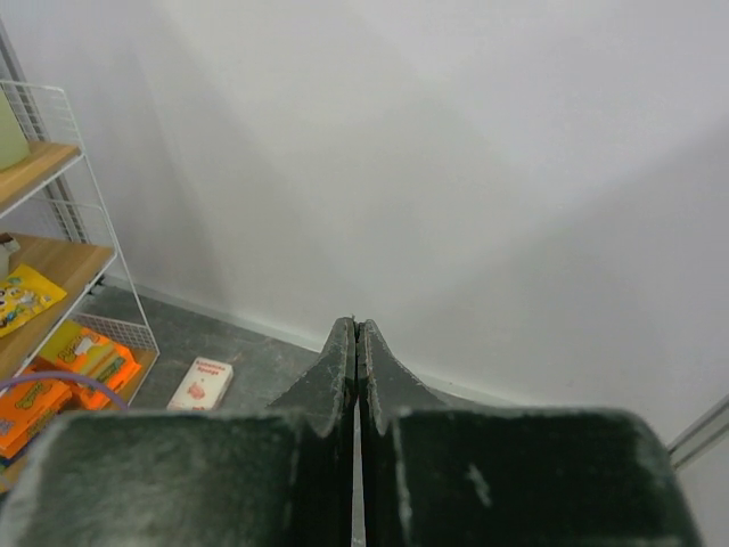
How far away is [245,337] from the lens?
86.5 centimetres

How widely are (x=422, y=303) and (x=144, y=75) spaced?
545 millimetres

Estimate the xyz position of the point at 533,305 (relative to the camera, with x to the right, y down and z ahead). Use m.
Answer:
(0.263, 0.049, 0.684)

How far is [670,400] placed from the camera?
0.718 meters

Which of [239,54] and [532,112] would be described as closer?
[532,112]

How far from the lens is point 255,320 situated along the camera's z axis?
900 millimetres

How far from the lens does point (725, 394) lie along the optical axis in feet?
2.222

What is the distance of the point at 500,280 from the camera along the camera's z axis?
67.3 centimetres

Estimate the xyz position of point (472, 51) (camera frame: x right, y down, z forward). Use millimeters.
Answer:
(122, -247, 492)

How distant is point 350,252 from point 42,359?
1.637ft

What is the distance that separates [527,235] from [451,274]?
0.131 m

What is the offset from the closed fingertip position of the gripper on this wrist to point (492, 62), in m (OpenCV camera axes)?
(0.147, -0.254, 0.343)

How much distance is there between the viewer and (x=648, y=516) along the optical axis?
30 mm

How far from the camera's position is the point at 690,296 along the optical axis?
595 mm

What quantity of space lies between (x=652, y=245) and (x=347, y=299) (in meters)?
0.465

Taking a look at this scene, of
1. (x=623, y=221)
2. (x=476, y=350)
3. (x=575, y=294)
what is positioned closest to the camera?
(x=623, y=221)

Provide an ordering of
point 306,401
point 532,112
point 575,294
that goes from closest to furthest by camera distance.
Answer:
1. point 306,401
2. point 532,112
3. point 575,294

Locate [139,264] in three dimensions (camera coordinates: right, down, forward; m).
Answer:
(-0.460, -0.019, 0.913)

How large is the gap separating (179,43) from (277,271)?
1.257 feet

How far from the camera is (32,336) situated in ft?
1.727

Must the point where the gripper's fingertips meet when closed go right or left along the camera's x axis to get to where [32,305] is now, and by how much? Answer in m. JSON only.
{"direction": "left", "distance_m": 0.400}

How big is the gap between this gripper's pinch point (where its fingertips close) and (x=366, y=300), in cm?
63.3

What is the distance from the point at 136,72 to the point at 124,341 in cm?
45.4

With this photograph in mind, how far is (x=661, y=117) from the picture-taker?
476 millimetres

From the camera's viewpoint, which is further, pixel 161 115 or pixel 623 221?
pixel 161 115

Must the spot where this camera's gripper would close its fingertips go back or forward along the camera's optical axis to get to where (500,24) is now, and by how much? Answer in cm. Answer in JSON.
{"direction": "forward", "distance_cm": 31.9}

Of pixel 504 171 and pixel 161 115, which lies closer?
pixel 504 171
